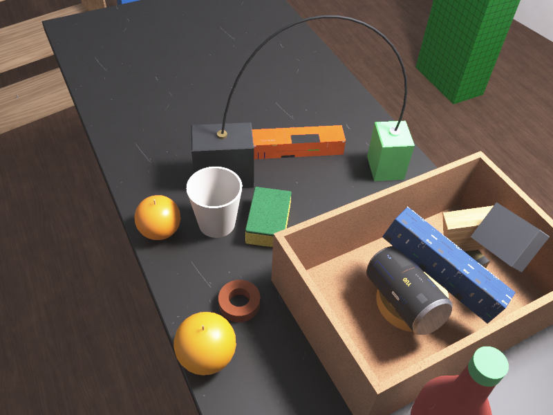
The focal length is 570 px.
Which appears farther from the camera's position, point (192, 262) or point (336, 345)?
point (192, 262)

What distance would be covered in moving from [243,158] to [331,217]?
0.210 meters

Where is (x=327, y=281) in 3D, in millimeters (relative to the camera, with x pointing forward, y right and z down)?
(900, 80, 116)

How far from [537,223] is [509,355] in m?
0.200

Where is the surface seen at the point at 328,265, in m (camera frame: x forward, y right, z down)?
(0.920, 0.084, 0.092)

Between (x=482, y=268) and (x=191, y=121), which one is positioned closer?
(x=482, y=268)

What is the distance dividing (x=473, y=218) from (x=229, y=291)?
1.277 feet

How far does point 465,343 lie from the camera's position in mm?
712

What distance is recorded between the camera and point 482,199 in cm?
95.5

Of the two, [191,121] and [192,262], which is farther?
[191,121]

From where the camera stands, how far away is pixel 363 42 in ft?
9.327

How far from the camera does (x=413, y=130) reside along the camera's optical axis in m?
2.443

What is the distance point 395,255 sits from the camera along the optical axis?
0.824m

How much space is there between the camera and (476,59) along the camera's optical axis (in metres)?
2.394

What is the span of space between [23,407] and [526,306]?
1.439m

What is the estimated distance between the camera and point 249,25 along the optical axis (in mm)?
1352

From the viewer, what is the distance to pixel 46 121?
239.7cm
